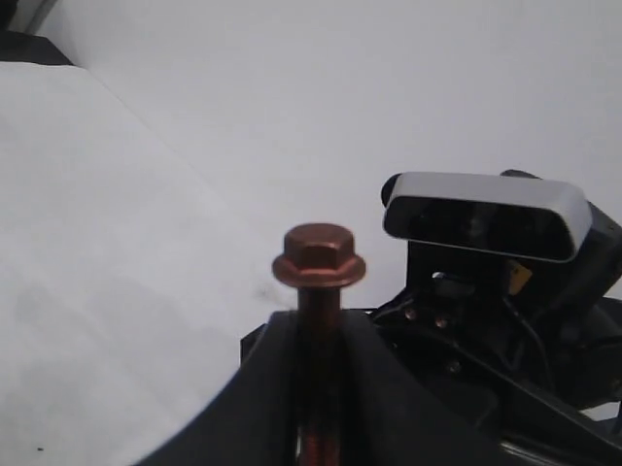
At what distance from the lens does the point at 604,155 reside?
54.3cm

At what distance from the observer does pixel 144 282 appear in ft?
1.549

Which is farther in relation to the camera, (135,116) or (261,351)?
(135,116)

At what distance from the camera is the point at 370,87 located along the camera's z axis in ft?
1.960

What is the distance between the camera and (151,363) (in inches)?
16.16

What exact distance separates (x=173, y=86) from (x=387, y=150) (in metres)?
0.309

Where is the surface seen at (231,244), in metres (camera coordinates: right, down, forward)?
(-0.107, 0.043, 0.639)

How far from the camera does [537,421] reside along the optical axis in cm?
16.5

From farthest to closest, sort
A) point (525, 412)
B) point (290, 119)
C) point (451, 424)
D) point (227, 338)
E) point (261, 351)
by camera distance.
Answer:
1. point (290, 119)
2. point (227, 338)
3. point (525, 412)
4. point (261, 351)
5. point (451, 424)

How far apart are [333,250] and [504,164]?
53.3 centimetres

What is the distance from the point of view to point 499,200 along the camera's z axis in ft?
0.576

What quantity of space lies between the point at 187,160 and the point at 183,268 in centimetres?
21.6

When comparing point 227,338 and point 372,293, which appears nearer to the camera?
point 227,338

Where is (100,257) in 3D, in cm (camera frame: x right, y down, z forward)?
(-19.9, 4.3, 45.5)

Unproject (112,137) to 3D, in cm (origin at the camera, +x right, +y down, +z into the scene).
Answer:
(-25.5, -9.6, 61.8)

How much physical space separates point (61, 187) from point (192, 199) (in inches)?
7.42

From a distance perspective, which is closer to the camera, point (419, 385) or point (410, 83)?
point (419, 385)

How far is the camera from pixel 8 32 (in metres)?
0.634

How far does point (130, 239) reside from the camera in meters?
0.504

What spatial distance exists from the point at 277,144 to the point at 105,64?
10.83 inches

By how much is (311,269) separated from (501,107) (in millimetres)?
531

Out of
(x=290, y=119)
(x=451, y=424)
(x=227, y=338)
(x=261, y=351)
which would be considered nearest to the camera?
(x=451, y=424)

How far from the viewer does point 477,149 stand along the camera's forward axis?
57.8 cm
